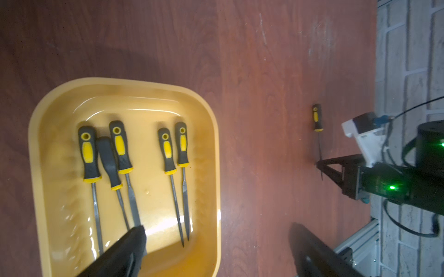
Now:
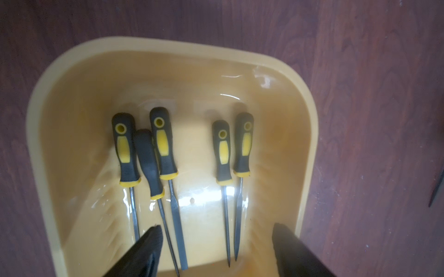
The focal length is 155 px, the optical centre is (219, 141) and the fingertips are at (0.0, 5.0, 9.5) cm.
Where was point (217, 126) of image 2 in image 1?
[160, 131]
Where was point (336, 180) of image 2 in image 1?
[253, 166]
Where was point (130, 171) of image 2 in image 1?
[93, 169]
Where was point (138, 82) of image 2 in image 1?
[99, 102]
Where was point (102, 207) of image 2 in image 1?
[65, 203]
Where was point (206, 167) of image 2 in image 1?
[155, 162]
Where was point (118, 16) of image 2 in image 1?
[83, 62]
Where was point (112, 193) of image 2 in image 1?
[75, 190]
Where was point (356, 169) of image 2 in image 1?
[263, 157]
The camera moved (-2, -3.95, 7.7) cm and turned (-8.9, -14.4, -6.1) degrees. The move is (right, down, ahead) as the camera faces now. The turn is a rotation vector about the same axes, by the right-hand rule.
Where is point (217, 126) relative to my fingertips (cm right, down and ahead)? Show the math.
In image 1: (160, 131)
Lens distortion: small
Corrected for the turn = (160, 131) rotated by (8.9, 14.4, 6.1) degrees = (203, 104)
Parallax in y = 104 - 126 = -22 px
Pixels from centre = 104 - 141 = -37 px
Depth = (focal length * move down - pixels from centre * move ahead) / parallax = (155 * (-3.95) - (-37) * 7.7) / (-22) = (-612.25 - (-284.9)) / (-22) = -327.35 / (-22) = 14.9 cm
Right of the camera = (x - centre x) * depth / focal length = (217 - 219) * 14.9 / 155 = -0.2 cm
Down from the camera = (y - centre y) * depth / focal length = (126 - 141) * 14.9 / 155 = -1.4 cm
Offset = (right, down, depth) - fingertips = (-0.2, -1.4, 14.9) - (0.0, 5.0, 9.5) = (-0.2, -6.4, 5.4) cm
Between the fingers? no
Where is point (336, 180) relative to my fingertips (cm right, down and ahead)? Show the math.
In image 1: (253, 166)
Lens distortion: small
Corrected for the turn = (253, 166) rotated by (8.9, 14.4, 6.1) degrees = (294, 149)
Parallax in x = 294 - 336 = -42 px
Pixels from centre = 294 - 219 = 75 px
Depth = (focal length * move right - pixels from centre * move ahead) / parallax = (155 * (-2) - 75 * 7.7) / (-42) = (-310 - 577.5) / (-42) = -887.5 / (-42) = 21.1 cm
Right of the camera ~ 16.0 cm
Down from the camera ~ 5.0 cm
Offset = (right, down, depth) - fingertips = (16.0, 5.0, 21.1) - (0.0, 5.0, 9.5) = (16.0, 0.0, 11.6) cm
Between the fingers? no
